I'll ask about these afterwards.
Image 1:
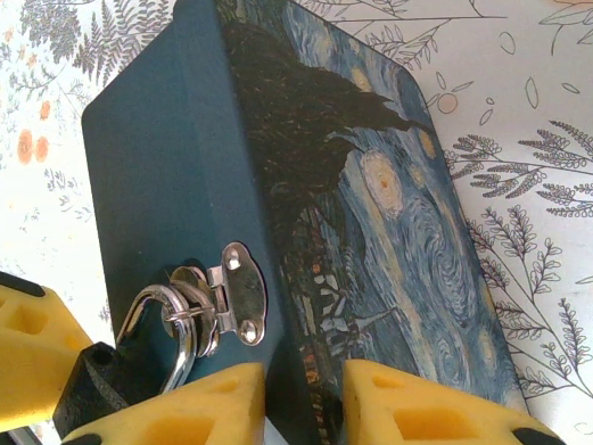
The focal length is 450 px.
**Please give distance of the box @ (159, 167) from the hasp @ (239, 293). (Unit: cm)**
4.6 cm

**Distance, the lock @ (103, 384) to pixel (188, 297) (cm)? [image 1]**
3.5 cm

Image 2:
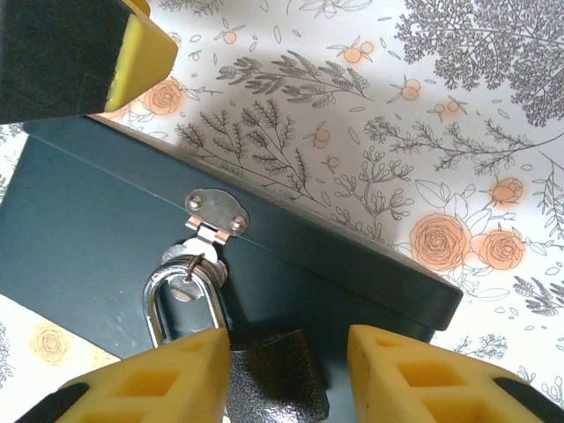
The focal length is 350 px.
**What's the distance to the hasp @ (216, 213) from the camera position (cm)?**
11.0 cm

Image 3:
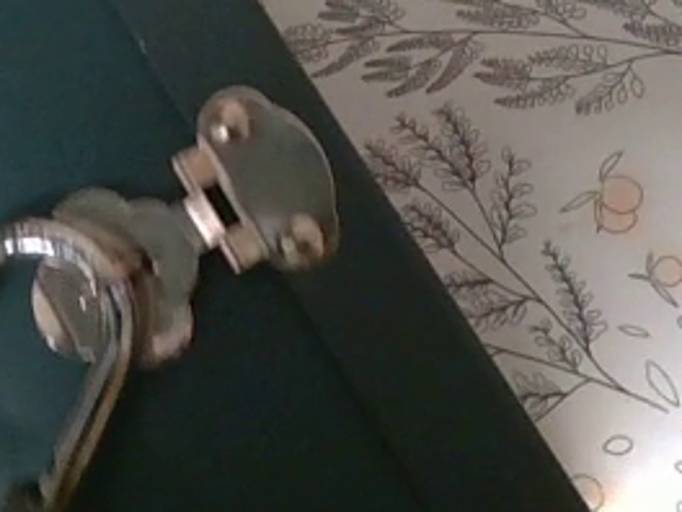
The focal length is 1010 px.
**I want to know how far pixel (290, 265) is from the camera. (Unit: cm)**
11.7 cm

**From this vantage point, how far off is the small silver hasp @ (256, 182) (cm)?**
11.7 cm

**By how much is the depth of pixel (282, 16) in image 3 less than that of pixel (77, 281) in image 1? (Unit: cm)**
14.7 cm

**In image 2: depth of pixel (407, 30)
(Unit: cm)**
23.7 cm

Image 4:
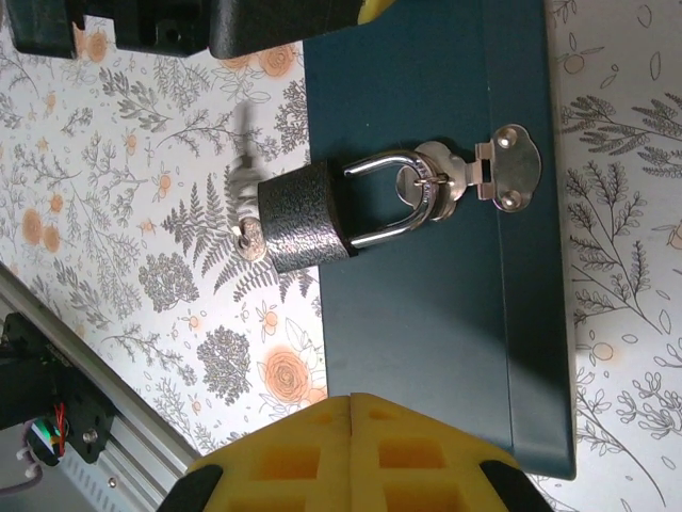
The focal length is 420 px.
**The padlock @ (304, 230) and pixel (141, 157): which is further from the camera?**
pixel (141, 157)

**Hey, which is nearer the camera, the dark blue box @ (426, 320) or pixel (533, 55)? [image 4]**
pixel (533, 55)

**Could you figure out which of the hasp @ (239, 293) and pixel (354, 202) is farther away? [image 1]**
pixel (354, 202)

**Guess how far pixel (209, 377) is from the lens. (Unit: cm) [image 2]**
7.2 cm

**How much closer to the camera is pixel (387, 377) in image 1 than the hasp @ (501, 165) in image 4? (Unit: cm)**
2.8 cm

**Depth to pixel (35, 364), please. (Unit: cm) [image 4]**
42.2 cm

